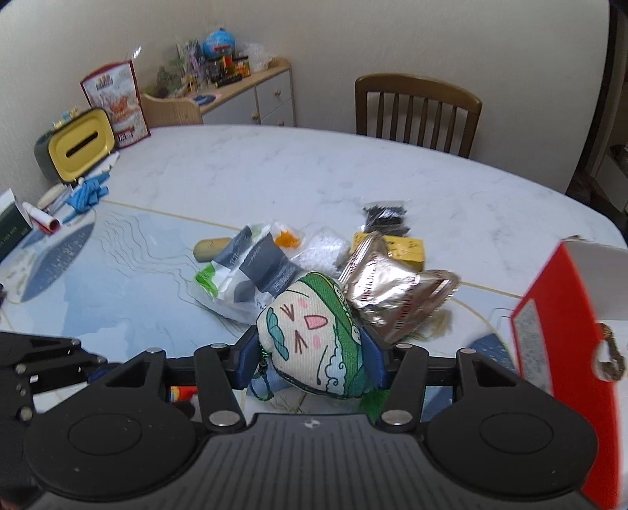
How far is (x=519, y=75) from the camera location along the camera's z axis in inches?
27.61

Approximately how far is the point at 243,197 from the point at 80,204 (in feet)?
1.080

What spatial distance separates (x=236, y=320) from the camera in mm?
268

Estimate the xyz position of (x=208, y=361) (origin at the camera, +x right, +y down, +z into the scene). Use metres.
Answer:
(-0.032, 0.031, 0.085)

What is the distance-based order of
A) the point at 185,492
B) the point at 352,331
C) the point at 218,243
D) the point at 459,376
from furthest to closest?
the point at 218,243, the point at 352,331, the point at 459,376, the point at 185,492

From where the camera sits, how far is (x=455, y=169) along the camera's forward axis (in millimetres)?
433

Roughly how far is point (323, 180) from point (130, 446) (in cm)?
41.1

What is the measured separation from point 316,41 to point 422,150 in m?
0.798

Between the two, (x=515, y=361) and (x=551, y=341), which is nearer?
(x=551, y=341)

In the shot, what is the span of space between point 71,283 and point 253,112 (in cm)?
77.6

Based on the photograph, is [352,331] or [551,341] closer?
[352,331]

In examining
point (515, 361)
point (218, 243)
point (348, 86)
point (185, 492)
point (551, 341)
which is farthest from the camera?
point (348, 86)

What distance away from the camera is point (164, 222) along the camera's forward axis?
37.9 centimetres

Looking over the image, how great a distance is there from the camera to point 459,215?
354 mm

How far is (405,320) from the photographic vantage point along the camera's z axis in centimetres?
22.3

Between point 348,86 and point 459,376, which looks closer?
point 459,376

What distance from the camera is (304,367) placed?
11.9 centimetres

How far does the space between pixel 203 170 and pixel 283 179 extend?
15.7cm

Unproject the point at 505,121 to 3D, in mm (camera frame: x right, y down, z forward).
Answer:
(752, -545, 857)

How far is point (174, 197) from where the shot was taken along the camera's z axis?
0.419 meters

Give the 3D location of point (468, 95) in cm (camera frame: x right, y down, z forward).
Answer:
(51.4, -54.5, 74.7)

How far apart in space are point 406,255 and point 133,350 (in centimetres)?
28.5

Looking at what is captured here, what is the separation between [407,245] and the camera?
27.8cm
